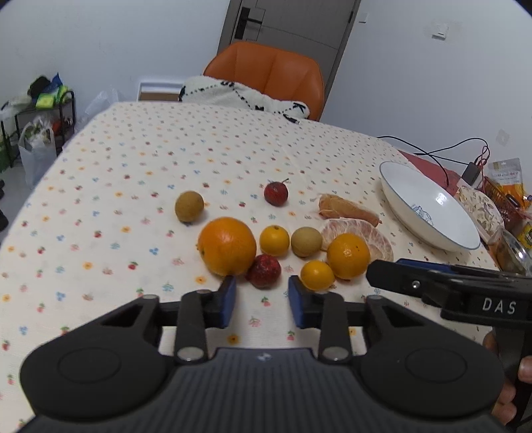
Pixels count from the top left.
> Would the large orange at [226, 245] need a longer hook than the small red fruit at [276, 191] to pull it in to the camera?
No.
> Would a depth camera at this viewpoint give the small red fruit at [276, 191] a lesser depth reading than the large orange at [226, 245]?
No.
